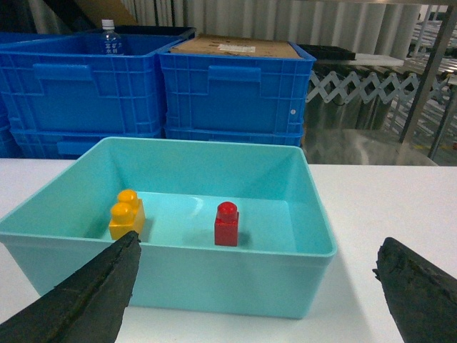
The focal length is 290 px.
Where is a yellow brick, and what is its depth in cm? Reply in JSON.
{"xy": [126, 215], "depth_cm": 35.4}
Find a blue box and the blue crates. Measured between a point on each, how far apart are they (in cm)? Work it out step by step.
Blue box: pixel (186, 274), depth ≈ 26.3 cm
Blue crates: pixel (232, 88), depth ≈ 58.6 cm
Offset across the image ≈ 27.3 cm
Depth offset = 58.6 - 26.3 = 32.3 cm
Straight-line distance = sqrt(offset across the image^2 + depth offset^2) = sqrt(27.3^2 + 32.3^2) = 42.3 cm
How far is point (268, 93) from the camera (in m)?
0.591
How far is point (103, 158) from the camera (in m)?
0.437
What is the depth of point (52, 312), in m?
0.065
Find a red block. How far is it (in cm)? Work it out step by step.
Location: (226, 225)
Edges: (214, 224), (238, 224)
Size in pixels = 238 - 214 = 24 px
Physical size ≈ 3.0 cm
Distance = focal length * physical size / size in pixels = 290 * 3.0 / 24 = 36.2 cm
